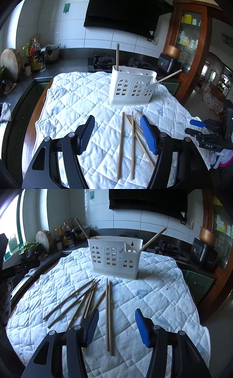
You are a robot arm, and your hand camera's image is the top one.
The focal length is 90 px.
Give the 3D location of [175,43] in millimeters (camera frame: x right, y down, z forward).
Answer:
(860, -754, 985)

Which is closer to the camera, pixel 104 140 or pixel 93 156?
pixel 93 156

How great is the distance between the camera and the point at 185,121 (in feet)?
1.101

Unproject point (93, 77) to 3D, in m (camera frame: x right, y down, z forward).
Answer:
(-0.149, -0.103, 0.524)

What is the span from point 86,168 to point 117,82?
280mm

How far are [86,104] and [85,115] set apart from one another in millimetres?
51

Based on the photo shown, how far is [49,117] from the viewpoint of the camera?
244 millimetres

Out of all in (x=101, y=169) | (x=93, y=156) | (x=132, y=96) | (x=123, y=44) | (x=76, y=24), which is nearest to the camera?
(x=101, y=169)

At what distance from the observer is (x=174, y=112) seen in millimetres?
383

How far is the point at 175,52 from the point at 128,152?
1.100 metres

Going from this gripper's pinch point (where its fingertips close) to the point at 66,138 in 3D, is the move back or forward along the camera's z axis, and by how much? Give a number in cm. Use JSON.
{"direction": "back", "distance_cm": 6.8}

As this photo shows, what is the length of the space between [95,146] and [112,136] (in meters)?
0.061

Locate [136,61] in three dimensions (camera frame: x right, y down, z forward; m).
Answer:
(0.215, -0.381, 0.970)

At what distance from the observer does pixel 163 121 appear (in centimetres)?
32.8

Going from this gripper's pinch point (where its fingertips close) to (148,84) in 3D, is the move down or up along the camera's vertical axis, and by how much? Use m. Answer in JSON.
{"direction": "up", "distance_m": 0.070}

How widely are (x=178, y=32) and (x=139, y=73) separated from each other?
1.274 m

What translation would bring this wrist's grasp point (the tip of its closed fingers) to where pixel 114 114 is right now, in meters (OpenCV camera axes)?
(-0.011, 0.039, 0.188)

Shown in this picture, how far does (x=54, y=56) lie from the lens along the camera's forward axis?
67.3 centimetres

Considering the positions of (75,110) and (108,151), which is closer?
(108,151)

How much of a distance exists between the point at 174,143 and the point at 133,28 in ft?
3.796

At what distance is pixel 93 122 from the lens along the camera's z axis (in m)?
0.111

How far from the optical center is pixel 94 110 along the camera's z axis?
1.047ft

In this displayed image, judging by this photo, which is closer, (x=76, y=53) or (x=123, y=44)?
(x=76, y=53)

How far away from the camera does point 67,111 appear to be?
11.26 inches

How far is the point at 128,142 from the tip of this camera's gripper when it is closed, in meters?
0.153

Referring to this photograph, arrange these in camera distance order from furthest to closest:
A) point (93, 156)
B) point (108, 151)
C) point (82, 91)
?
point (82, 91)
point (108, 151)
point (93, 156)

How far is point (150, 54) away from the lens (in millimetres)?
1195
